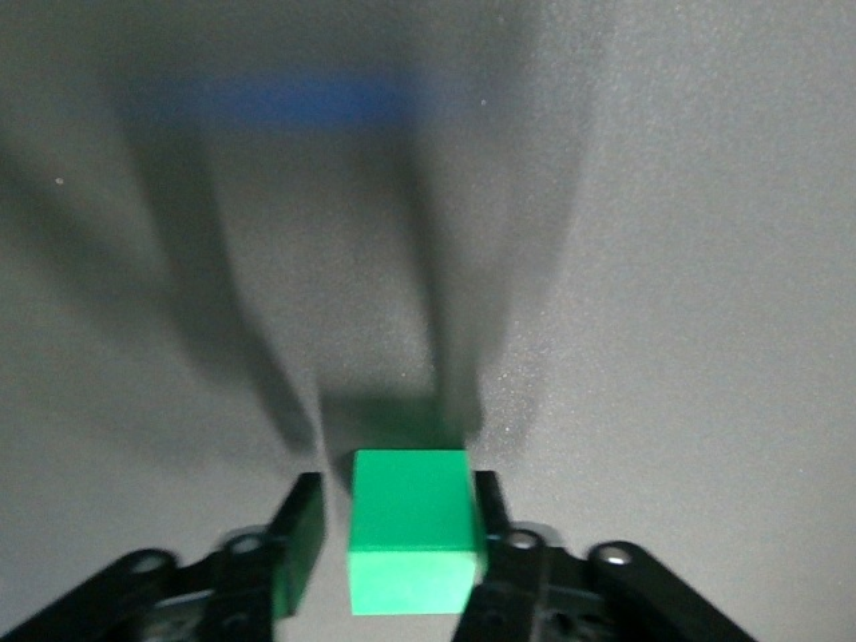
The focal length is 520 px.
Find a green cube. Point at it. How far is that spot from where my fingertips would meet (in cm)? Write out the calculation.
Where the fingertips would meet: at (399, 522), depth ≈ 16.4 cm
Green cube: at (415, 551), depth ≈ 13.1 cm
Ahead = object depth − fingertip depth = 13.1 − 16.4 = -3.3 cm
Right of the fingertips ≈ 0.6 cm
Down from the fingertips ≈ -0.5 cm
Distance = √(ahead² + right² + down²) = √((-3.3)² + 0.6² + (-0.5)²) = 3.4 cm
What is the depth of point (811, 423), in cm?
16.1
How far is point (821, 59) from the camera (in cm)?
10.0
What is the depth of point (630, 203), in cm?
11.7
